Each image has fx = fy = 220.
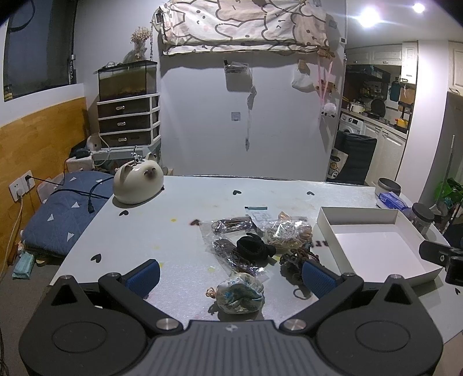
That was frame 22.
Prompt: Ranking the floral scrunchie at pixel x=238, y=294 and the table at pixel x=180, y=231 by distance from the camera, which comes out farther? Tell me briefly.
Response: Looks like the table.

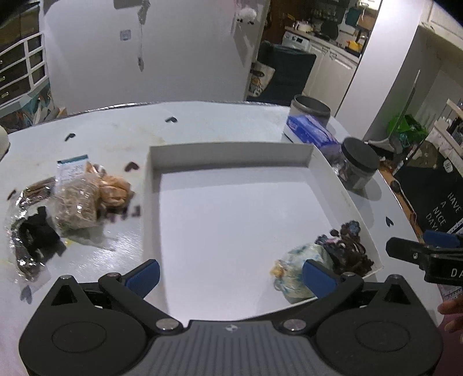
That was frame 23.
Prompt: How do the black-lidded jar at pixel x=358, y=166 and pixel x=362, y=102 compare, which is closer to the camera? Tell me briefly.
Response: The black-lidded jar at pixel x=358, y=166 is closer to the camera.

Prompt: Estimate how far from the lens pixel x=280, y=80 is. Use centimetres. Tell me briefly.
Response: Close to 113.6 cm.

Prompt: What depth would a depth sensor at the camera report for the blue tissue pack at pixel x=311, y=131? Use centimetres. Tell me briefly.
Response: Approximately 42.5 cm.

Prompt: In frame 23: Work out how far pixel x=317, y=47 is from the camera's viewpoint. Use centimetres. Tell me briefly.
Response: Depth: 172.3 cm.

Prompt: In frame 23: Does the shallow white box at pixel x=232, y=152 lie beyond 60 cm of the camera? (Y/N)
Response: N

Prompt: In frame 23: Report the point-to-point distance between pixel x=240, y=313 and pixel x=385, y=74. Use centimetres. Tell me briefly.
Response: Roughly 184.6 cm.

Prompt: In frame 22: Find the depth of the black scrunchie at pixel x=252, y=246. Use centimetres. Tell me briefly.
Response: Approximately 46.1 cm.

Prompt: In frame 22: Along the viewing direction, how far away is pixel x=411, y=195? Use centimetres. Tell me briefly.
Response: It's 154.6 cm away.

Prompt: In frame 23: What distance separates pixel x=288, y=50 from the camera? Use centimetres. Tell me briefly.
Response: Around 98.1 cm.

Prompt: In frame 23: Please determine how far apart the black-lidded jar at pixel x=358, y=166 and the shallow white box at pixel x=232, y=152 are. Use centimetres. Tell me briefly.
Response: About 25.1 cm.

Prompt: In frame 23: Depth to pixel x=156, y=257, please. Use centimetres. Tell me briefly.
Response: Roughly 27.3 cm from the viewpoint.

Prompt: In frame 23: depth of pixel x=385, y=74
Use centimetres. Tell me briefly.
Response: It's roughly 107.7 cm from the lens.

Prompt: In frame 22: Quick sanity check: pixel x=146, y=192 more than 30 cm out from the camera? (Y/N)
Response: Y

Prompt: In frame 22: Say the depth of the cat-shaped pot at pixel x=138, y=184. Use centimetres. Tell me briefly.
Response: It's about 58.9 cm away.

